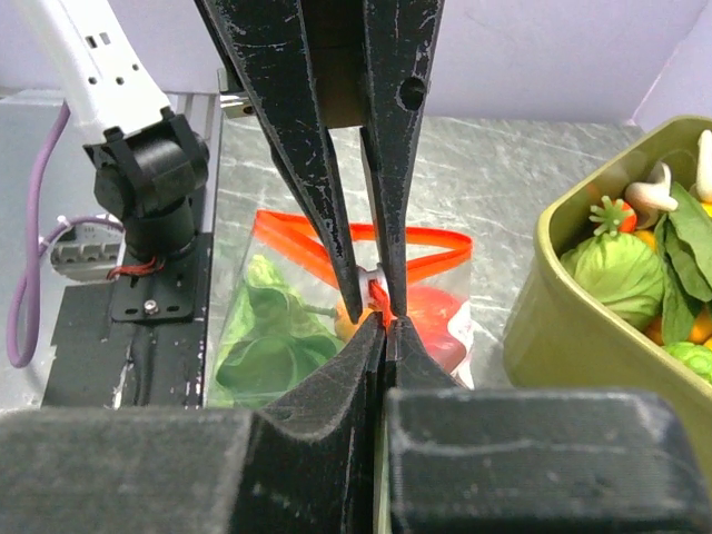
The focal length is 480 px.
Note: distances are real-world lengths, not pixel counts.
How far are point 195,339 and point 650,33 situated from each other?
2.615 ft

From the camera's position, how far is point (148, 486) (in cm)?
3.3

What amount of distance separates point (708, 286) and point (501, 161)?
366mm

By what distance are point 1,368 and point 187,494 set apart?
19.19 inches

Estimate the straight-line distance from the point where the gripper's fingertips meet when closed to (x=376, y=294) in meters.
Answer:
0.019

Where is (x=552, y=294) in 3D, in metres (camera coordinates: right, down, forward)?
(0.145, 0.020, 0.343)

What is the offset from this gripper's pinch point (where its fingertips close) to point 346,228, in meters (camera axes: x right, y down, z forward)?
(-0.013, -0.030, 0.008)

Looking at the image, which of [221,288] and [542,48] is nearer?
[221,288]

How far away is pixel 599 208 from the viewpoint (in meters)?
0.430

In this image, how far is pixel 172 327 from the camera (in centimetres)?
46.5

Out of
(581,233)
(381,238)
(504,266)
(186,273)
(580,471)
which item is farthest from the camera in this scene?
(504,266)

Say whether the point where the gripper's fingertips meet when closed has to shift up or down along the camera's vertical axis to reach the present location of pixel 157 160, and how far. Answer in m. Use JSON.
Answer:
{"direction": "up", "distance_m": 0.105}

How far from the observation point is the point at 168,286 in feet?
1.593

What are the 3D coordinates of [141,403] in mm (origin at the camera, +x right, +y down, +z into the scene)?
(-174, 112, 416)

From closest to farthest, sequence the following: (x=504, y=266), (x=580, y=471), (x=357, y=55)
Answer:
(x=580, y=471) < (x=357, y=55) < (x=504, y=266)

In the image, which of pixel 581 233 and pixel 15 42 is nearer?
pixel 581 233

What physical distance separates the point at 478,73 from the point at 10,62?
0.631 m

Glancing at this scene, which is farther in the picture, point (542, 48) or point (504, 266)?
point (542, 48)

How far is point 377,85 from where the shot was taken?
0.129 metres

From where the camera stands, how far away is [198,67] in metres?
0.698

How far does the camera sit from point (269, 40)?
4.70 inches

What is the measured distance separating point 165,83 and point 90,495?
2.535 feet

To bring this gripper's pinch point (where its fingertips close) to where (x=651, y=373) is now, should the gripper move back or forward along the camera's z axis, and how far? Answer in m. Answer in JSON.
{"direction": "forward", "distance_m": 0.148}

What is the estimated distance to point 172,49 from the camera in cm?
67.5

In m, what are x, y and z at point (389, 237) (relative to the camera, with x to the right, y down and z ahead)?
(0.011, -0.009, 0.153)

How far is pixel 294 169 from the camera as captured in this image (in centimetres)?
14.2

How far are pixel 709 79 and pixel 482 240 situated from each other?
474mm
